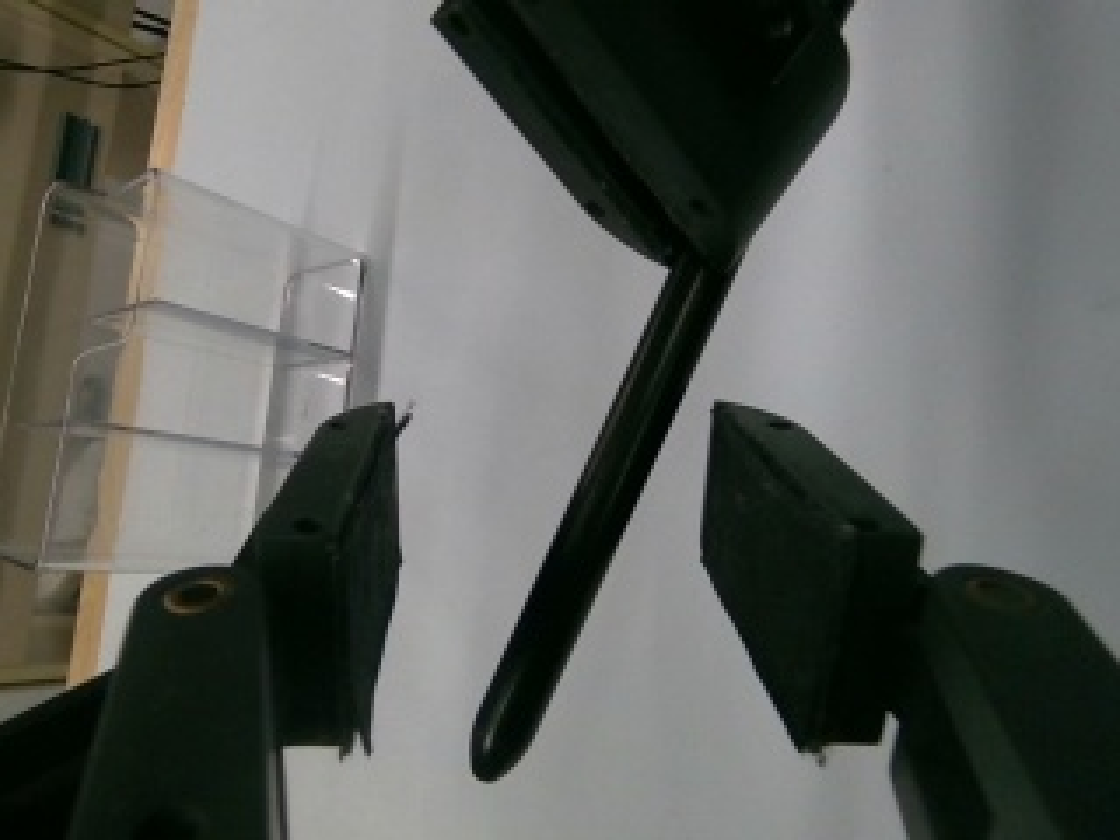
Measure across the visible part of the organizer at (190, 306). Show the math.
Actual size ≈ 12.5 cm
Edges: (147, 569), (214, 193)
Apparent size = √((214 − 147)² + (569 − 193)²) = 382 px
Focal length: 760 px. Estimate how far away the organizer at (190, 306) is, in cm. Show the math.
Depth = focal length × actual size / apparent size = 760 × 12.5 / 382 = 24.9 cm
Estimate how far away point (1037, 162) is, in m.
0.151
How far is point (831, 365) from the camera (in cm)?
17.3
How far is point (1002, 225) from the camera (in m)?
0.154
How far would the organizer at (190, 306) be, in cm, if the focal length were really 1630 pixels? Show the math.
Depth = focal length × actual size / apparent size = 1630 × 12.5 / 382 = 53.3 cm
